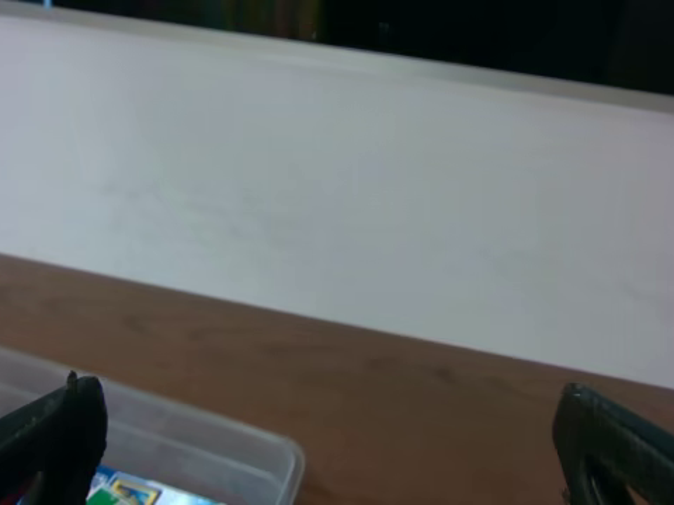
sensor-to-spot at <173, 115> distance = 0.613 m.
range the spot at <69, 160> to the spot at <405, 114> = 0.487 m.
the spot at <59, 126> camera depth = 0.642 m.
